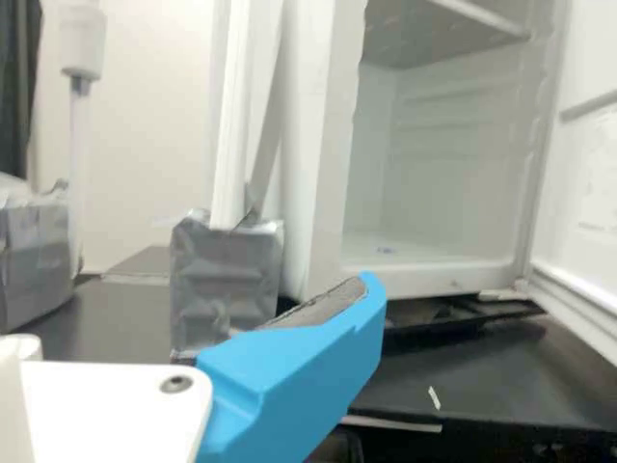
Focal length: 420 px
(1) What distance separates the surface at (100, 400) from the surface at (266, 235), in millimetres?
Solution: about 300 millimeters
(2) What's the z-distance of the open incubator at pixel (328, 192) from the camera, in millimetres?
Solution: about 378 millimeters
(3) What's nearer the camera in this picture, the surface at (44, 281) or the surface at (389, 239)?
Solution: the surface at (44, 281)
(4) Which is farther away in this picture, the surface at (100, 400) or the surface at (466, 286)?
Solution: the surface at (466, 286)
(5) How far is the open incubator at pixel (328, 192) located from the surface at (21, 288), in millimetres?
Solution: about 296 millimeters
